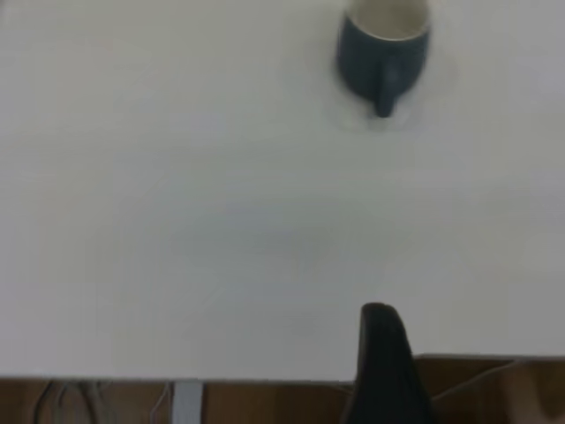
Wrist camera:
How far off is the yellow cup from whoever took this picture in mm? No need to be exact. I don't see a yellow cup.
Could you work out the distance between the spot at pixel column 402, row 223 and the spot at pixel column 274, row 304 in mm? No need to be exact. 145 mm
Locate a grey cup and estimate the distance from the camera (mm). column 381, row 54, 501 mm
